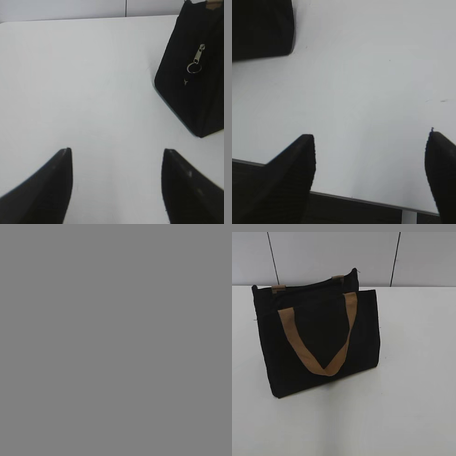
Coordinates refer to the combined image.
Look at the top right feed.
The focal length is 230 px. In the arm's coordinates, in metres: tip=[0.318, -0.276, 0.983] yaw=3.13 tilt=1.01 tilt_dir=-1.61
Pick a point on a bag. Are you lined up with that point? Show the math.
Bag: pixel (256, 28)
Where the gripper would land, going straight down: (363, 215)
Error right in the image: about -0.181 m
Error up in the image: about 0.277 m
Image right, in the arm's axes = (cos(yaw), sin(yaw)) = (cos(3.13), sin(3.13)) = (-1.000, 0.012)
Image up, in the arm's axes = (-sin(yaw), cos(yaw)) = (-0.012, -1.000)
Move = error right * image right + error up * image up = -0.181 * (-1.000, 0.012) + 0.277 * (-0.012, -1.000) = (0.178, -0.279) m
Goal = tip + move = (0.318, -0.276) + (0.178, -0.279) = (0.496, -0.555) m
Length of the move = sqrt(0.178^2 + (-0.279)^2) = 0.331 m
Lined up (within 0.02 m)? 0.331 >= 0.02, so no
